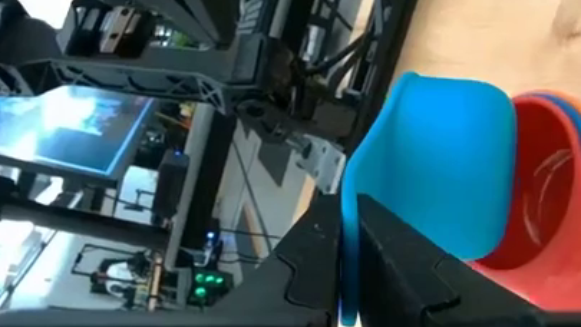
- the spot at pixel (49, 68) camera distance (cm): 45.9
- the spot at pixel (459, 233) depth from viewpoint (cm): 15.1
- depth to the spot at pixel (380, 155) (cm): 14.6
